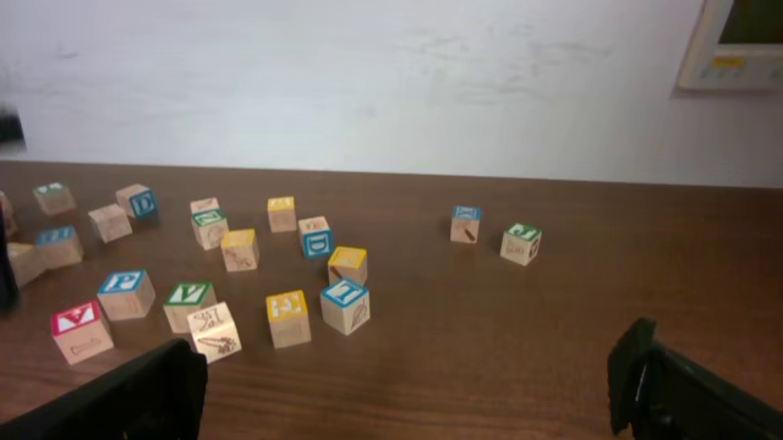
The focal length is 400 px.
Please work out how wide the cube @ x=286, y=304 is.
Approximately 2.9 centimetres
